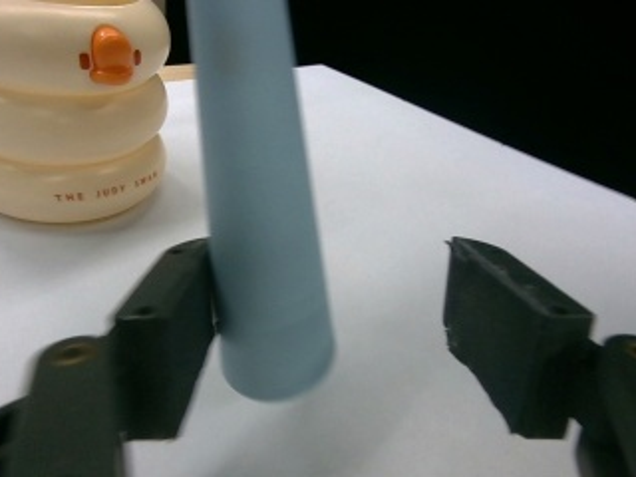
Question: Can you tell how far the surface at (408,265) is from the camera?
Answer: 0.252 meters

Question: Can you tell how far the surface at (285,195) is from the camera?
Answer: 0.098 meters

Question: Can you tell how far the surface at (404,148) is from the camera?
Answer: 0.389 meters

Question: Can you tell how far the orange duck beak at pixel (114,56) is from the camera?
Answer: 0.167 meters

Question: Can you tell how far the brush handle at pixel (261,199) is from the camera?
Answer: 0.095 meters

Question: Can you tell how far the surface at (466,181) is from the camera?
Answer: 0.357 meters

